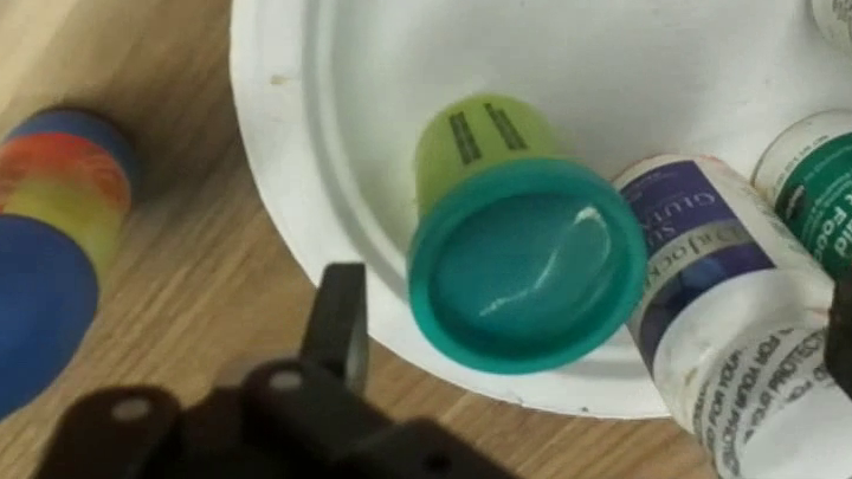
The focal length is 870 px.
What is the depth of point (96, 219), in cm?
17.8
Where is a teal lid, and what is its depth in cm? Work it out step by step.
Location: (525, 256)
Edges: (409, 295), (642, 237)
Span in the image = √((642 - 409)² + (295 - 237)²) = 240 px
Real span ≈ 4.7 cm
Depth = focal length × real span / span in the image = 870 × 4.7 / 240 = 17.0 cm
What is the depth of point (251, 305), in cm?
24.2
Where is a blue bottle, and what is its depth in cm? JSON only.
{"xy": [0, 289], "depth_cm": 14.9}
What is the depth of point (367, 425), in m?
0.103
